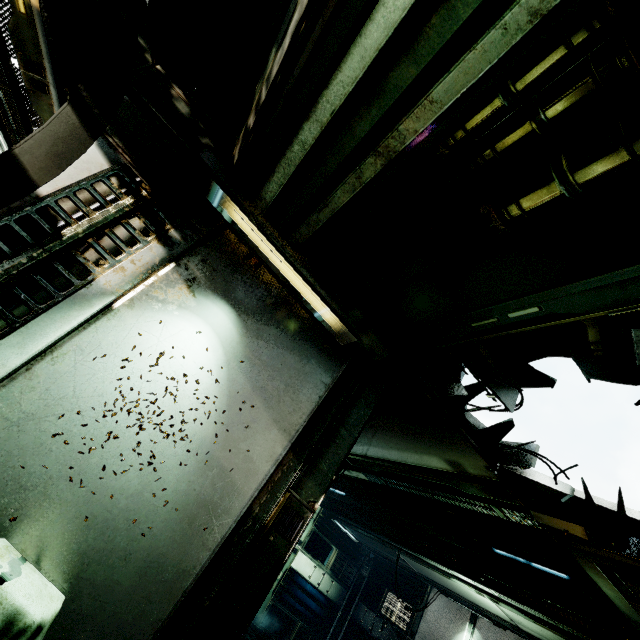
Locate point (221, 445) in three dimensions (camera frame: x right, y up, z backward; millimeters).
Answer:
(-684, -872, -2223)

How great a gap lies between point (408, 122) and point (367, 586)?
1697cm

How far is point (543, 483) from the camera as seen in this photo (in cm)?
368

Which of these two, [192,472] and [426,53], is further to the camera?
[192,472]

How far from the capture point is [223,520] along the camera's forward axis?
2119 millimetres

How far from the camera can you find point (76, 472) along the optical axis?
1805 mm

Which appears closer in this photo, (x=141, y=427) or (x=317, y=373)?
(x=141, y=427)

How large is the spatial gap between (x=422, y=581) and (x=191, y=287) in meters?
14.5

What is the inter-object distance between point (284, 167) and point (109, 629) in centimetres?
277

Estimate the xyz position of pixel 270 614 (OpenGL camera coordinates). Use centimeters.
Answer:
(-183, -1089, -1183)

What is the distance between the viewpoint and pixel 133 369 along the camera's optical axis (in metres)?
2.06

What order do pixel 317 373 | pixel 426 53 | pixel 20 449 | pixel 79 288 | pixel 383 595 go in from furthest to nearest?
1. pixel 383 595
2. pixel 317 373
3. pixel 79 288
4. pixel 20 449
5. pixel 426 53

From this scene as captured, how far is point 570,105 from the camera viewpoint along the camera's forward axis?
124 cm

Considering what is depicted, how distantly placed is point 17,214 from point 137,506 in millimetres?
1909

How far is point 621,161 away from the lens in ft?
3.86

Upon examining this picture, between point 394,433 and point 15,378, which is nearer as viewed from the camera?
point 15,378

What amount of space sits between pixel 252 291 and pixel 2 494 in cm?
184

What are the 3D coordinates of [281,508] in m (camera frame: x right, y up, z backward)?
(-0.28, -1.37, -2.33)

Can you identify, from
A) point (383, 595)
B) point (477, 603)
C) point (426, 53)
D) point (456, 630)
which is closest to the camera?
point (426, 53)

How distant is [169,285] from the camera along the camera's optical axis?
7.54 feet

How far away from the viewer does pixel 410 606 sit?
11.5 m

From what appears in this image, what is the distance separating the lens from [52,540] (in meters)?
1.69

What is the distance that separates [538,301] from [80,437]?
9.63ft
